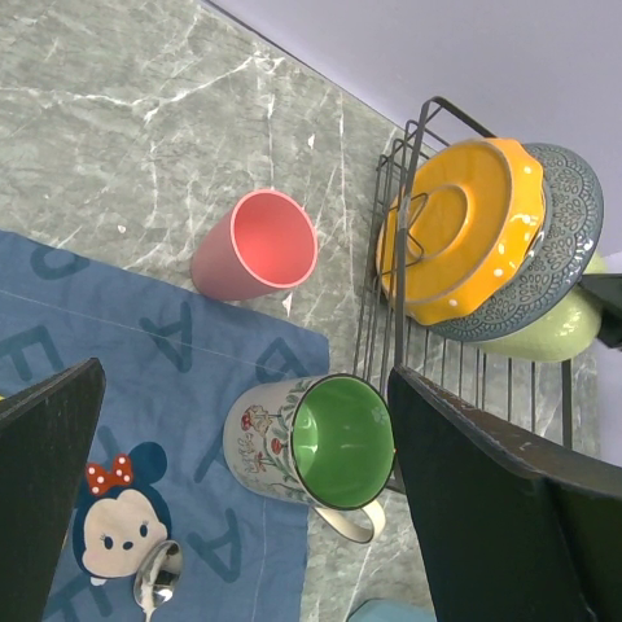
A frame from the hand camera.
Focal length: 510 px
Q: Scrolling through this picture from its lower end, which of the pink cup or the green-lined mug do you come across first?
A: The green-lined mug
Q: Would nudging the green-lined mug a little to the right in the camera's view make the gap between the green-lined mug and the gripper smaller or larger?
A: Larger
